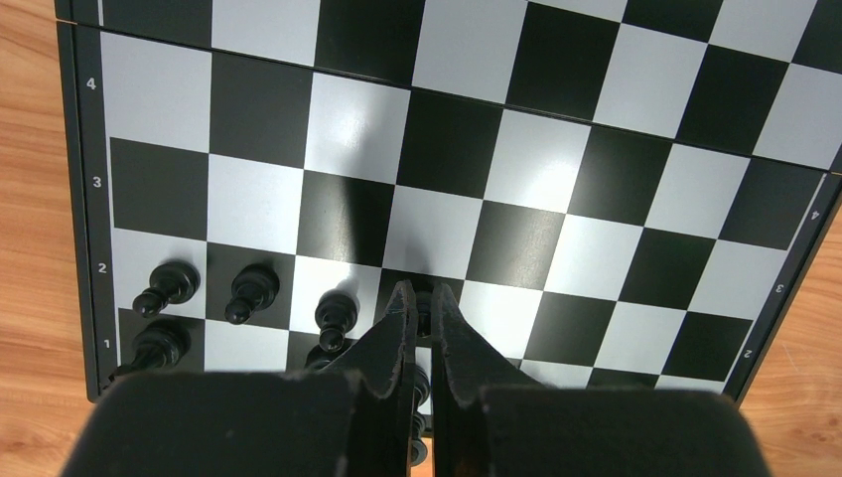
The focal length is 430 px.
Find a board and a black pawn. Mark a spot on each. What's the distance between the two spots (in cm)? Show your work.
Board: pixel (562, 156), depth ≈ 15.1 cm
Black pawn: pixel (174, 278), depth ≈ 15.0 cm
Gap in the image plane ≈ 14.3 cm
Depth gap = 15.1 - 15.0 = 0.1 cm
Straight-line distance = √(gap in the image plane² + depth gap²) = √(14.3² + 0.1²) = 14.3 cm
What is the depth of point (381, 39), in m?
0.135
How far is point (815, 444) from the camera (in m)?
0.228
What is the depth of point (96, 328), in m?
0.161
